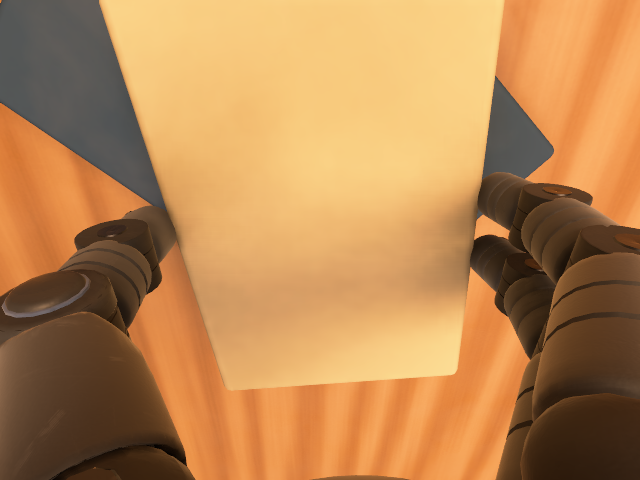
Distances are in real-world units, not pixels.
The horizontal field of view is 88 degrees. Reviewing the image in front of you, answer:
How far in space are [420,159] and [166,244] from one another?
0.369 ft

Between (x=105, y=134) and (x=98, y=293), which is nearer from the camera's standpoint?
(x=98, y=293)

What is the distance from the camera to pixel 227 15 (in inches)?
4.45

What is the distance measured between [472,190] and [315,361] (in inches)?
4.77

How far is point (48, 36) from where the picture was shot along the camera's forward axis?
0.16 m

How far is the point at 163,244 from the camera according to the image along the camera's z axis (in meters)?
0.14

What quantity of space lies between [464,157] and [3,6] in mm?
220

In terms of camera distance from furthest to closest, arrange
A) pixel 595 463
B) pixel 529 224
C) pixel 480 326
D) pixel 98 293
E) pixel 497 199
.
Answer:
pixel 480 326 > pixel 497 199 > pixel 529 224 > pixel 98 293 > pixel 595 463

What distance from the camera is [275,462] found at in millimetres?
362

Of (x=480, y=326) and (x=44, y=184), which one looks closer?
(x=44, y=184)

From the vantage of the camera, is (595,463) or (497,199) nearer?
(595,463)

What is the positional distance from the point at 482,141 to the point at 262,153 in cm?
8.9

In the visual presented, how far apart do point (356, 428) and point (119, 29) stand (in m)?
0.36

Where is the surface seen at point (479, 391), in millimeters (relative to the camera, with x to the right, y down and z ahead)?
(149, 142, 310)

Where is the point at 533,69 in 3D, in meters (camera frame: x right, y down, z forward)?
(0.120, -0.096, 0.187)

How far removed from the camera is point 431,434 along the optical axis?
33.9 centimetres

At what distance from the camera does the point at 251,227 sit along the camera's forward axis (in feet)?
0.49

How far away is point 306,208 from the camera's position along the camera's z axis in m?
0.14

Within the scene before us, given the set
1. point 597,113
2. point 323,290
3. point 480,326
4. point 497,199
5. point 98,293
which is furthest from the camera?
point 480,326

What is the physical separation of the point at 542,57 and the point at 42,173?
0.31m

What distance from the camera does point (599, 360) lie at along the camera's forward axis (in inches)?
1.96

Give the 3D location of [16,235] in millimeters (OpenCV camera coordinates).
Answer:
(-215, -3, 234)

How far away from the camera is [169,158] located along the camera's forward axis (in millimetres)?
135
